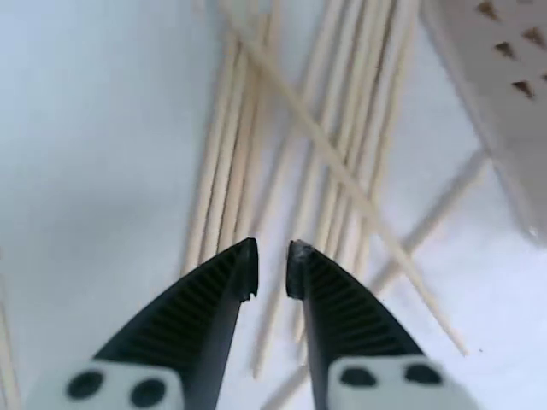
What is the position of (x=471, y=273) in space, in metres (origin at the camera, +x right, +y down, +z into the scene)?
(0.101, 0.037, 0.195)

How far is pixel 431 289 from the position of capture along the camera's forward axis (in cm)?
19.4

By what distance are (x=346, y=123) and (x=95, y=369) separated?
14.2 cm

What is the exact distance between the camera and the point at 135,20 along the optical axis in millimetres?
171

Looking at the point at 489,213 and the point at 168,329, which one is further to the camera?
the point at 489,213

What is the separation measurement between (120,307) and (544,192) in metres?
0.19

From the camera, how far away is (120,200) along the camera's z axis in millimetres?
178

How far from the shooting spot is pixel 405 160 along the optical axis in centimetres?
18.6

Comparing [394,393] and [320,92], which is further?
[320,92]

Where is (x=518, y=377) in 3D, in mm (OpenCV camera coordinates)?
(131, 94, 203)

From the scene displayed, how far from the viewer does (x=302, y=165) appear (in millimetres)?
181

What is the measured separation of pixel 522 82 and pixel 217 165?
12.6 cm

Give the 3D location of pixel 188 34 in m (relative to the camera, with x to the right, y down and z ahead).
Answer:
(-0.036, -0.073, 0.173)

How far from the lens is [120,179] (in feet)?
0.58

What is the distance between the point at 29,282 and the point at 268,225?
112 mm

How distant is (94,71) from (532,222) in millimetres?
211

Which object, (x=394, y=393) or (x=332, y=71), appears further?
(x=332, y=71)

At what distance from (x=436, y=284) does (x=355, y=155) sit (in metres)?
0.08

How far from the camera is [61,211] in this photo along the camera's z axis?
0.578 feet

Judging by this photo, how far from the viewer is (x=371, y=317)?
9.5 centimetres

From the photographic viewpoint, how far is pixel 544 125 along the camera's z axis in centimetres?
14.5
